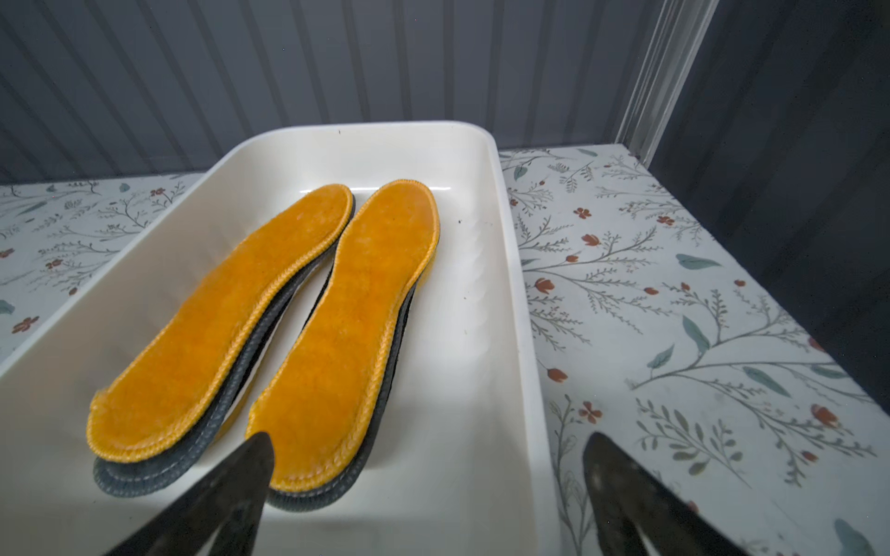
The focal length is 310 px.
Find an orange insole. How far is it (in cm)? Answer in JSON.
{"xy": [313, 410], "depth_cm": 15.5}
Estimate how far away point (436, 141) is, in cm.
31.2
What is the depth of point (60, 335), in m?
0.164
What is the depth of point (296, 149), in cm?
32.2
